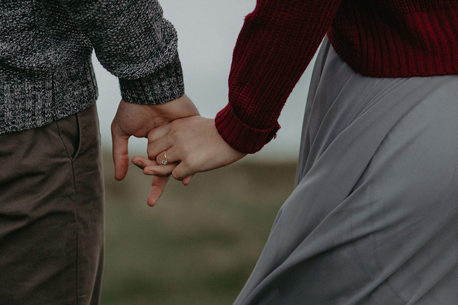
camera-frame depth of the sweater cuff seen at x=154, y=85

About 59.8 in.

